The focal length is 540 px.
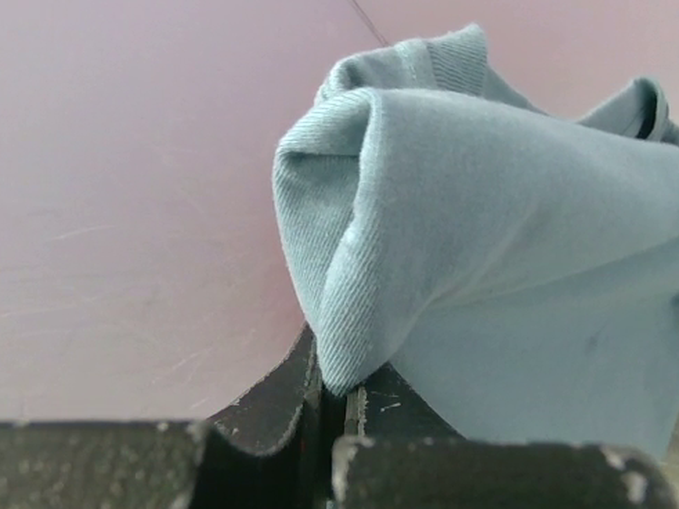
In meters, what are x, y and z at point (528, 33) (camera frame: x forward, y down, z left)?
(0.415, -0.172, -0.148)

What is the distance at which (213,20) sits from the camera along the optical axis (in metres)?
0.403

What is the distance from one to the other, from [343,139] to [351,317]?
0.114ft

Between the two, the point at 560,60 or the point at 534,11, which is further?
the point at 560,60

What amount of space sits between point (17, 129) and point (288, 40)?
0.217 meters

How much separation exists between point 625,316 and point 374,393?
15.2 cm

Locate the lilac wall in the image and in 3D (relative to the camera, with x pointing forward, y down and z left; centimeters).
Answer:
(96, 180), at (36.7, -4.9, 16.1)

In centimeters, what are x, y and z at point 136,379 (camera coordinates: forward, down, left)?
(41.1, 9.4, 15.2)

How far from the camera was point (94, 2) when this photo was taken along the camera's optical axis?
1.138 feet

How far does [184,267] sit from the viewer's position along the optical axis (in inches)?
16.63

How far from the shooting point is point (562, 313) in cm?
18.3

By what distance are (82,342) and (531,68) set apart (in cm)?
41.0

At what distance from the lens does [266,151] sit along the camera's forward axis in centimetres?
45.6

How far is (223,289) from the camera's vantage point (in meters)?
0.450

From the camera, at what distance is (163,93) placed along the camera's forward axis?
0.387 meters

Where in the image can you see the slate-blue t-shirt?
[524, 249]

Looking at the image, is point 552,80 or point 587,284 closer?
point 587,284

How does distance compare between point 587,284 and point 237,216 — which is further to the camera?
point 237,216

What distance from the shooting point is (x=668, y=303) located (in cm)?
21.3
